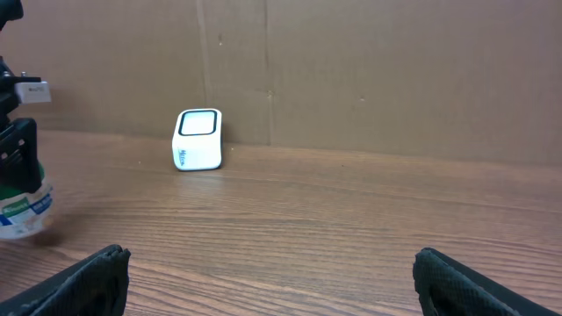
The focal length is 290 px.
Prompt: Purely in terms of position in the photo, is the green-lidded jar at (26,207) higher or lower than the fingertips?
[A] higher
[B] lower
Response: A

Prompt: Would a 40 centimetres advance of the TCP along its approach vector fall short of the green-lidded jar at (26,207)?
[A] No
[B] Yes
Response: A

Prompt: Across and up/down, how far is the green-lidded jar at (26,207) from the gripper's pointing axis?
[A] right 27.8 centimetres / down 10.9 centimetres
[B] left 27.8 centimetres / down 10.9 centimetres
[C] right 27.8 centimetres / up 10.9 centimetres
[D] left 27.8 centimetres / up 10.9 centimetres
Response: B

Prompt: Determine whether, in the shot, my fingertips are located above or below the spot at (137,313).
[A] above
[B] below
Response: A

